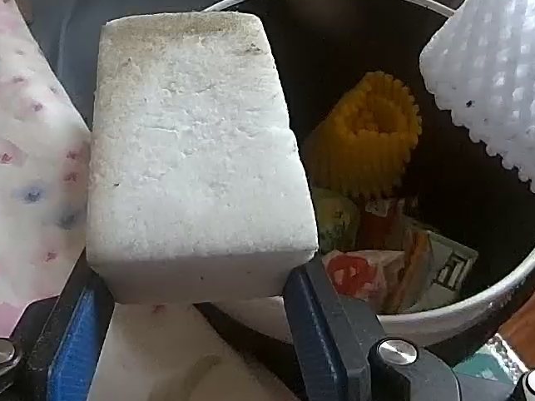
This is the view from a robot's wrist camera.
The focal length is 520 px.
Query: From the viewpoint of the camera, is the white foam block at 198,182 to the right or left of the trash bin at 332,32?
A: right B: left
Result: B
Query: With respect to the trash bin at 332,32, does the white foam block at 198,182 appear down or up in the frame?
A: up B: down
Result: B
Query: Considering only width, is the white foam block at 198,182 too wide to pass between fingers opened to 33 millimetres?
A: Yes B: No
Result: A
